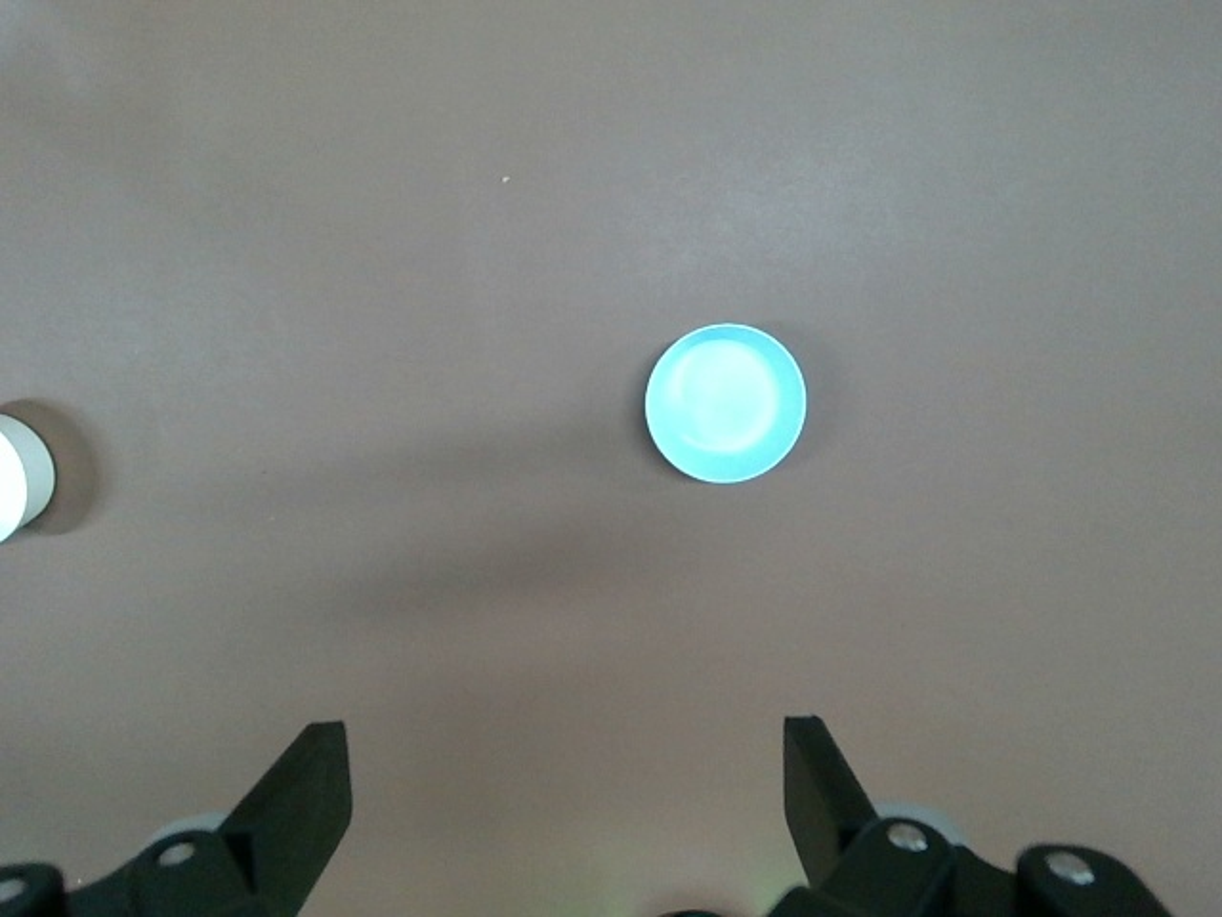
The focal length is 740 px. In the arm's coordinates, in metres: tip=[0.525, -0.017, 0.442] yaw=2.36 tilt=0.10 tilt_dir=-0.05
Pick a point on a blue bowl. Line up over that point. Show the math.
Blue bowl: at (728, 390)
Where the gripper would land: (638, 434)
Offset right in the image ≈ 0.072 m
Offset up in the image ≈ 0.036 m
Image right, in the arm's axes = (cos(yaw), sin(yaw)) = (cos(2.36), sin(2.36)) = (-0.710, 0.704)
Image up, in the arm's axes = (-sin(yaw), cos(yaw)) = (-0.704, -0.710)
Move = offset right × image right + offset up × image up = 0.072 × (-0.710, 0.704) + 0.036 × (-0.704, -0.710) = (-0.076, 0.025) m
Target = tip + move = (0.525, -0.017) + (-0.076, 0.025) = (0.449, 0.008) m
Distance to move = √((-0.076)² + 0.025²) = 0.080 m
Lined up before the move (within 0.02 m)? 0.080 ≥ 0.02, so no
